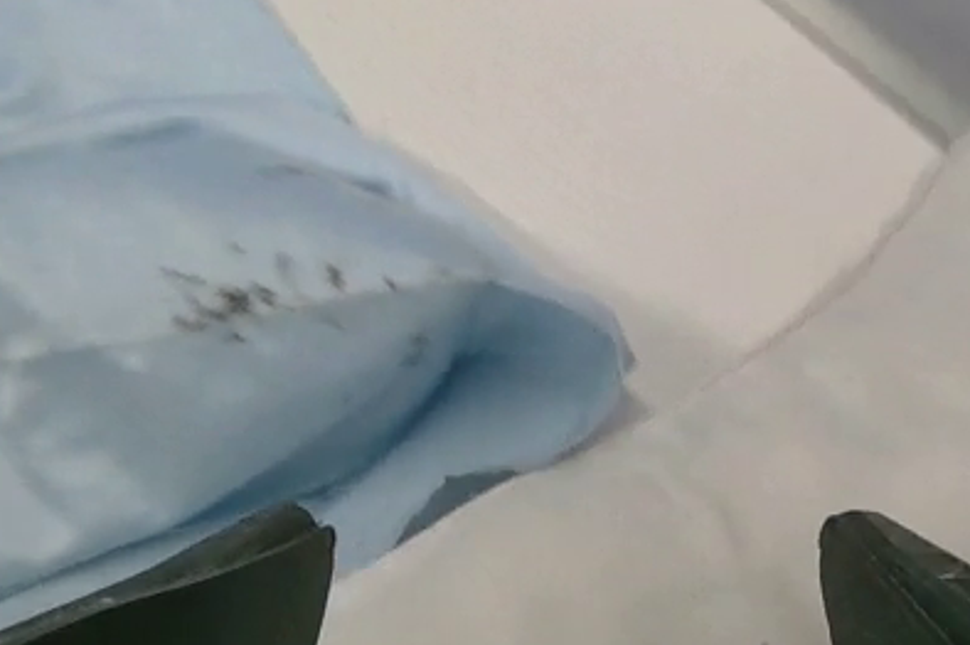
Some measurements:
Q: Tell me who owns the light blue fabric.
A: Can't tell from the photo.
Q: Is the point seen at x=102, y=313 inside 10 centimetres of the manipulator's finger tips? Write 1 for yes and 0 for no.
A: 0
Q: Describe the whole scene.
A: A rumpled light blue fabric with a cluster of dark marks lies on the left, next to a flat, pale panel or sheet. Beneath them is an off-white surface. Two dark gripper fingers poke in at the bottom left and bottom right.
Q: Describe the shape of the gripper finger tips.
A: Tapered with blunt, rounded ends
